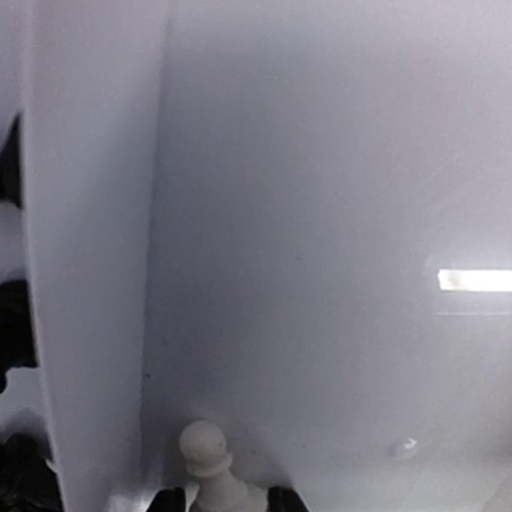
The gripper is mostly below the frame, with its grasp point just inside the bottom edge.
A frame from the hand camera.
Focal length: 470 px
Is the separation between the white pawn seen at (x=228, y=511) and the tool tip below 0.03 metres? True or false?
True
